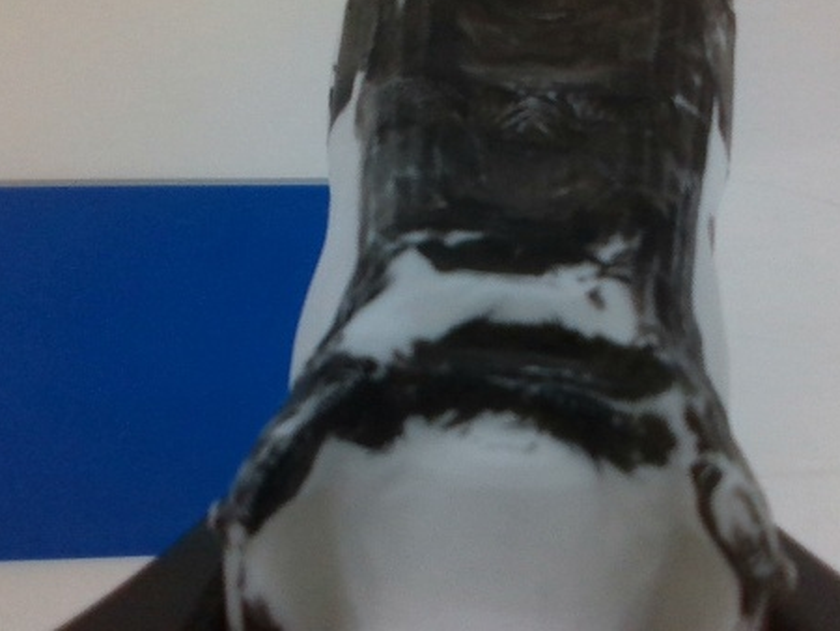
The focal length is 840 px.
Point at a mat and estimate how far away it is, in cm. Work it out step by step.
Position in the image: (56, 372)
Edge pixels: (79, 187), (79, 557)
Apparent size = 557 - 187 = 370 px
Physical size: about 10.1 cm
Depth = focal length * physical size / apparent size = 840 * 10.1 / 370 = 22.9 cm
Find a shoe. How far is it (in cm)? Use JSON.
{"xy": [516, 331], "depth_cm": 8.5}
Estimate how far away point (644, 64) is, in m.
0.169
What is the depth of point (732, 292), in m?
0.241
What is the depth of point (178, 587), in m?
0.081
